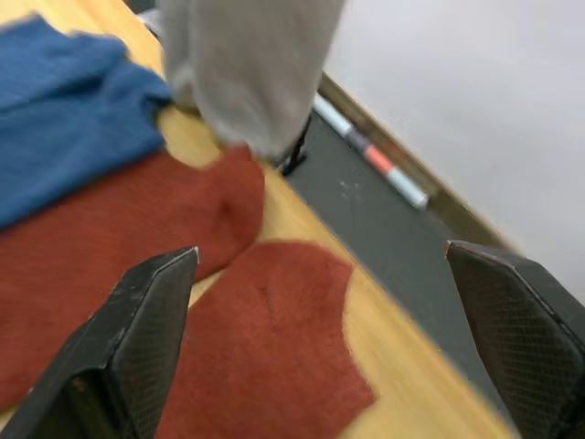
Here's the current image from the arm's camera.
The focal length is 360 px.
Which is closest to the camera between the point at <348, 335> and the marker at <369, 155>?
point at <348, 335>
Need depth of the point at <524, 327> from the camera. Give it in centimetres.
6.9
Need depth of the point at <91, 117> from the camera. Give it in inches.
8.7
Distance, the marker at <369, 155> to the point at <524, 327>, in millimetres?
1120
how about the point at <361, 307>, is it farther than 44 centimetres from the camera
No
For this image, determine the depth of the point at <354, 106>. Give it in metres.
1.153
